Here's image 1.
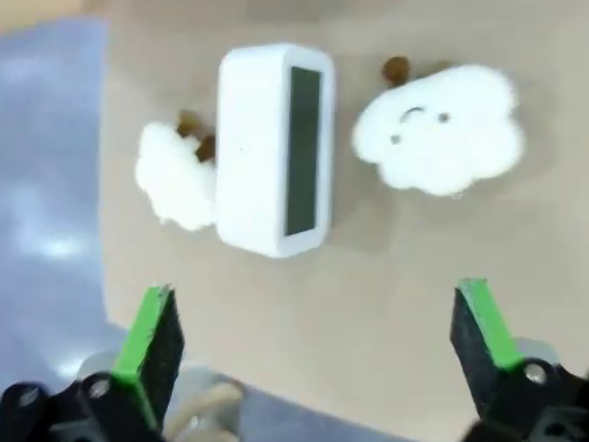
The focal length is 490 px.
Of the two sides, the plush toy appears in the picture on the right.
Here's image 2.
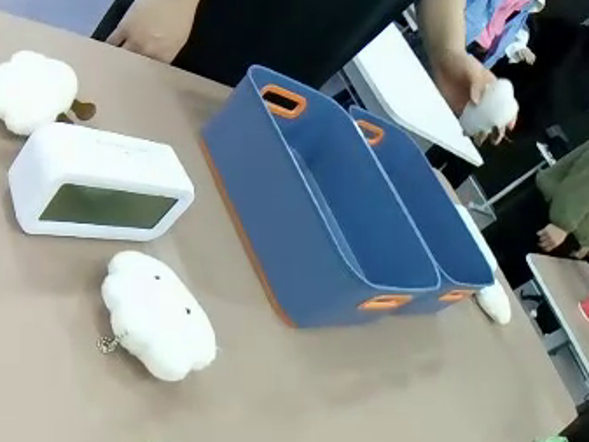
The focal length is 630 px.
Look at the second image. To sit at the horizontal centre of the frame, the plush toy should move right.
